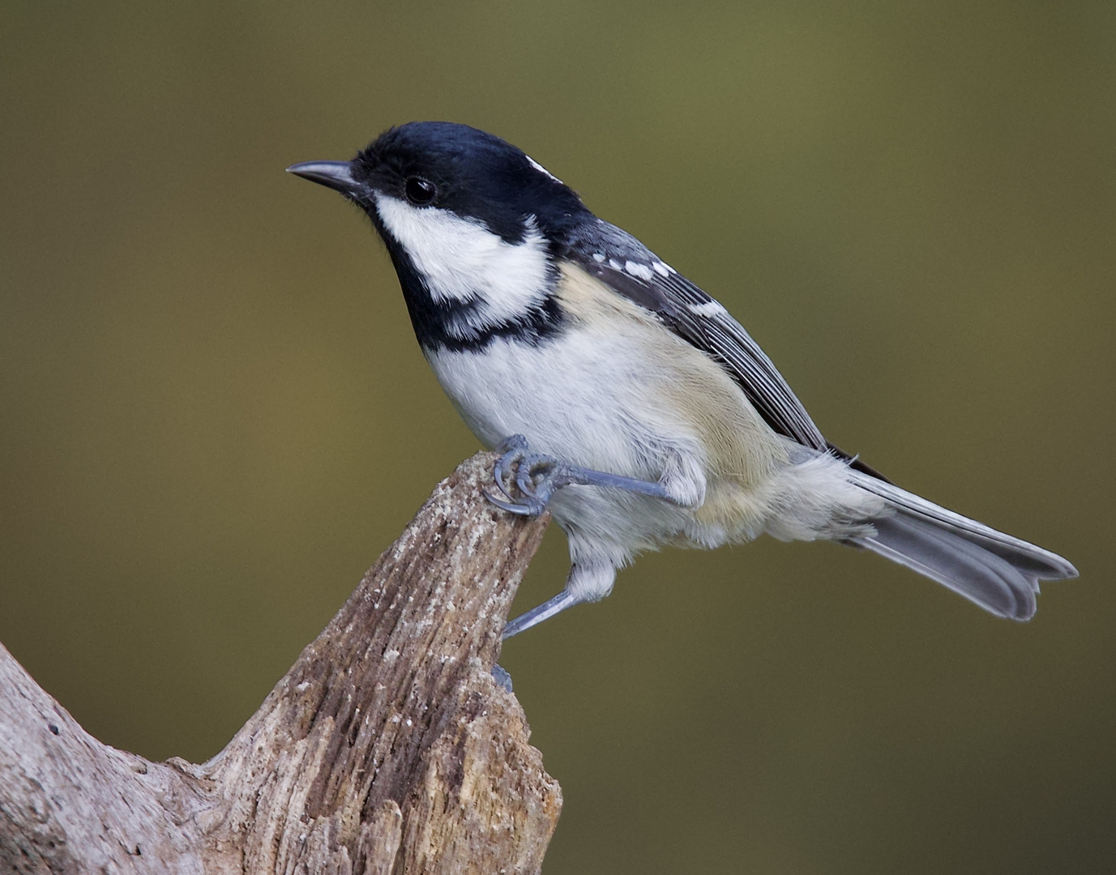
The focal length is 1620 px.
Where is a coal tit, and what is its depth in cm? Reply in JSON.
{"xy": [628, 384], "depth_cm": 19.4}
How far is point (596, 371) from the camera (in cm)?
19.2
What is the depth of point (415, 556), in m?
0.171
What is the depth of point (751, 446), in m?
0.209
